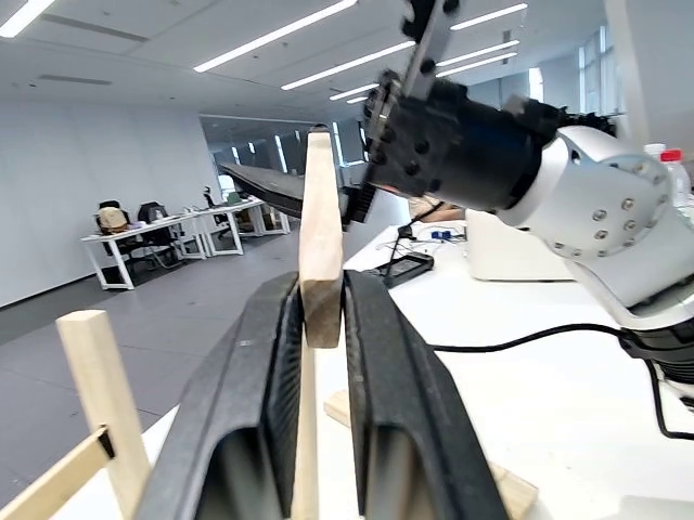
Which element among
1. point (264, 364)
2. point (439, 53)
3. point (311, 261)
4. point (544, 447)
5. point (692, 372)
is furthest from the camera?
point (544, 447)

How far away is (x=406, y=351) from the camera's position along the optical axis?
0.063 metres

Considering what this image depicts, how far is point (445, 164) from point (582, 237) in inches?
3.26

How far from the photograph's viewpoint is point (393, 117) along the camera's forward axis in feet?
0.470

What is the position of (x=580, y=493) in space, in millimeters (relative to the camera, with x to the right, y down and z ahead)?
(215, 200, 294)

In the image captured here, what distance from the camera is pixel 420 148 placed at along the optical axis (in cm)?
15.3

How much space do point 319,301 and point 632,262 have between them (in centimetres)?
18.4

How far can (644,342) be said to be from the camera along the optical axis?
7.93 inches

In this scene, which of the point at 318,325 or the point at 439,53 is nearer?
the point at 318,325

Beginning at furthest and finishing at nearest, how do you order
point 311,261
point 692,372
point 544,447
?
point 544,447 → point 692,372 → point 311,261

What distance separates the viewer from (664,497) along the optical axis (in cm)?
27.4

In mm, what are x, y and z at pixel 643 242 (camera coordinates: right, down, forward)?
(155, -15, 168)

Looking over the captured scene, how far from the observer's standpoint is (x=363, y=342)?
64 millimetres

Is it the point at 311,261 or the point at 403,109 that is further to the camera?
the point at 403,109

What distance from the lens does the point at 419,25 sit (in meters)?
0.143

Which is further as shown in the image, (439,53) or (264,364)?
(439,53)

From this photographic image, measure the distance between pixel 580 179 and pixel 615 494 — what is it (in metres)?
0.304

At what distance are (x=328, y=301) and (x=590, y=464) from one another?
1.254ft

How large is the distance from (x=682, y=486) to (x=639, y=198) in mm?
296

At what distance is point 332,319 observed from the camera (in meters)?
0.091

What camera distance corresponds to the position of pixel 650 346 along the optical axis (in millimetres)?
200

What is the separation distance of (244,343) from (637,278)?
214mm

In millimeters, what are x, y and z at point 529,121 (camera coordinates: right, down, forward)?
(90, -71, 157)
